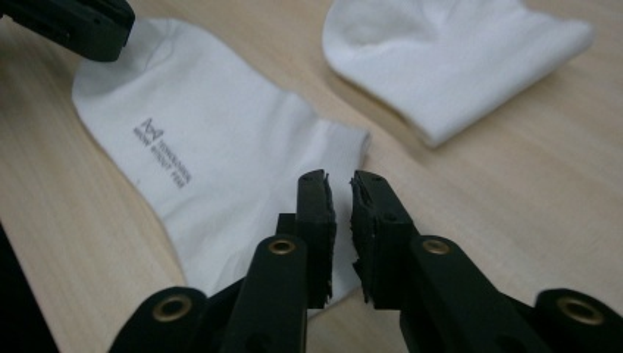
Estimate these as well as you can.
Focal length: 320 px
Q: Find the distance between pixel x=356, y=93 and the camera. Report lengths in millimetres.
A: It's about 161 millimetres away.
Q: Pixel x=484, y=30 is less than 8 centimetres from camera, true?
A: No
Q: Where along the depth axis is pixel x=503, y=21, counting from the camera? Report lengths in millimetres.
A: Pixel x=503, y=21 sits about 144 millimetres away.
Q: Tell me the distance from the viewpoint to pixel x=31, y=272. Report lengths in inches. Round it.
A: It's about 5 inches away.
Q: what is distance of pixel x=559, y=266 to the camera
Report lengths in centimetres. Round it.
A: Looks like 12 centimetres.
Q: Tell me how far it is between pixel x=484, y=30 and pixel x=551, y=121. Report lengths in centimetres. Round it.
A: Close to 5 centimetres.
